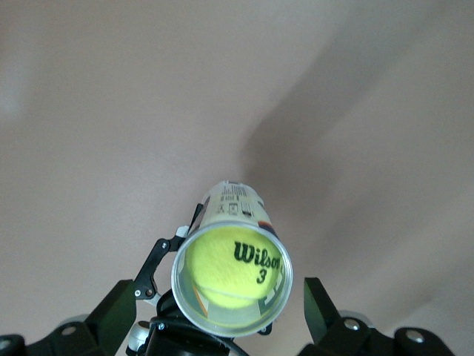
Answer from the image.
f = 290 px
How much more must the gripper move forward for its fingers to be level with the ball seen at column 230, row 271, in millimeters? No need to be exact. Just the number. 31
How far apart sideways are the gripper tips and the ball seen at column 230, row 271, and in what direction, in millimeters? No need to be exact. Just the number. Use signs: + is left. -6
